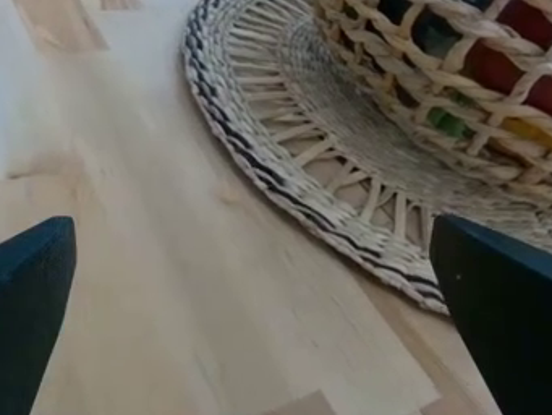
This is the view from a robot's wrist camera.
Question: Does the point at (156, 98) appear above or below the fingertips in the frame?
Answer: above

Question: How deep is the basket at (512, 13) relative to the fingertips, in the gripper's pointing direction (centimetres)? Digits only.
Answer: 11.5

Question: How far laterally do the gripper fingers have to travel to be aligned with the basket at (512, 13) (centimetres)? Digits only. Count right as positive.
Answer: 10.5

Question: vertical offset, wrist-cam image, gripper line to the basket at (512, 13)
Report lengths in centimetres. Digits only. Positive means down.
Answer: -3.8

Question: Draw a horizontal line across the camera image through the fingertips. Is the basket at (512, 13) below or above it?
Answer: above

